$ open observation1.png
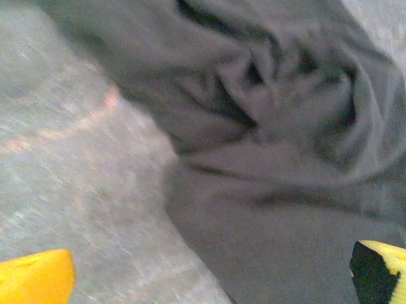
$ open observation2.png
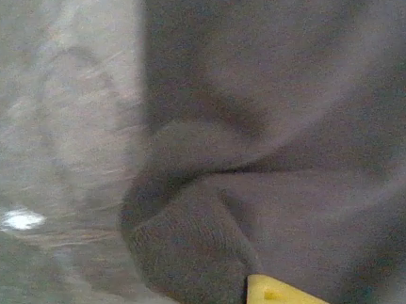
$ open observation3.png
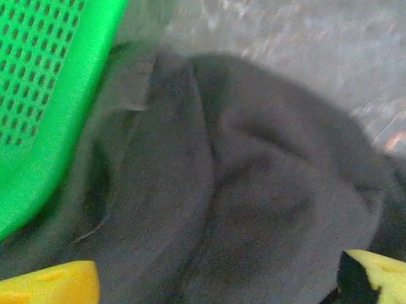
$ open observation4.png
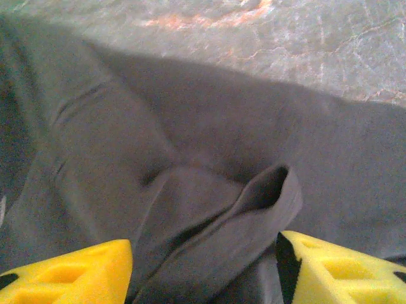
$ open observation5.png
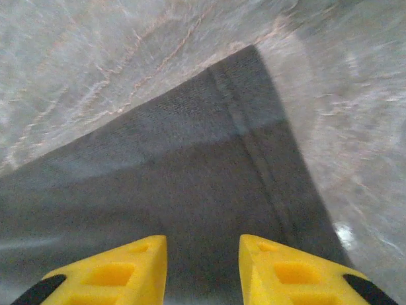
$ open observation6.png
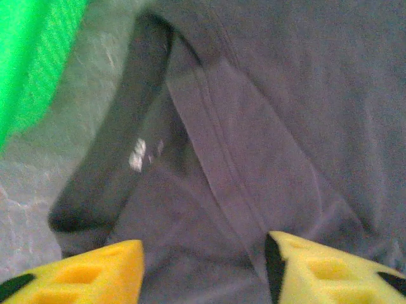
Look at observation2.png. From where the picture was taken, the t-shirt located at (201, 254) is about 94 mm away.
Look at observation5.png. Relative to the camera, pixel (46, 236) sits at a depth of 150 mm.
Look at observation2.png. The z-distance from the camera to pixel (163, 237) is 101 mm.
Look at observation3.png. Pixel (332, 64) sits 260 mm from the camera.
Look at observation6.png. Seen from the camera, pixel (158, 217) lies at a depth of 197 mm.
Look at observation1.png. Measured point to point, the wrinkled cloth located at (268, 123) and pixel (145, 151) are 99 mm apart.
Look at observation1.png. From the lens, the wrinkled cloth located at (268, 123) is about 211 mm away.
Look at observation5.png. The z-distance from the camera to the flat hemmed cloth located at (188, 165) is 137 mm.
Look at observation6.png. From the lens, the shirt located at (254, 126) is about 190 mm away.
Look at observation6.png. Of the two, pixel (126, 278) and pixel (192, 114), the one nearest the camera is pixel (126, 278).
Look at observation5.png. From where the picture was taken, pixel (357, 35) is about 115 mm away.
